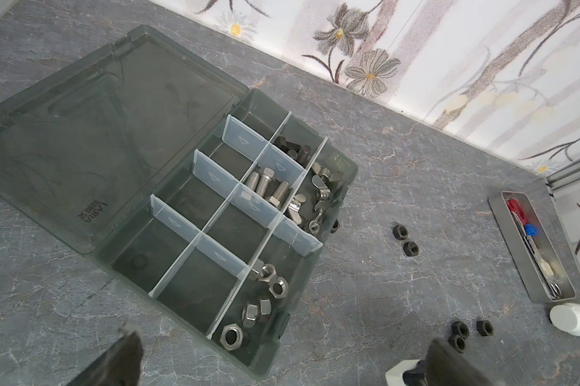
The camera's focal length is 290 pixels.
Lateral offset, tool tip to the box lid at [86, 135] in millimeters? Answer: Should be 241 millimeters left.
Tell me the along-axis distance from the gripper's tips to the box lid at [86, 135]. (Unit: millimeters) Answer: Looks like 287 millimeters.
